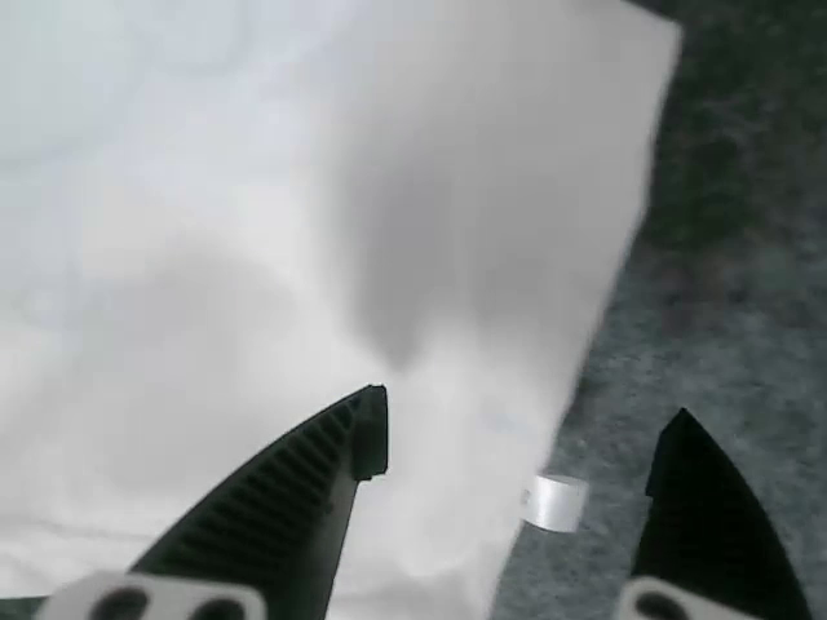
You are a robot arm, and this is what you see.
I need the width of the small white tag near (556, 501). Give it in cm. 1.5 cm.
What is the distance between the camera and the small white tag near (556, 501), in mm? 155 mm.
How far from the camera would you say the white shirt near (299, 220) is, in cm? 14.4 cm.
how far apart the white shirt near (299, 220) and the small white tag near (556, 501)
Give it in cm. 9.9 cm.
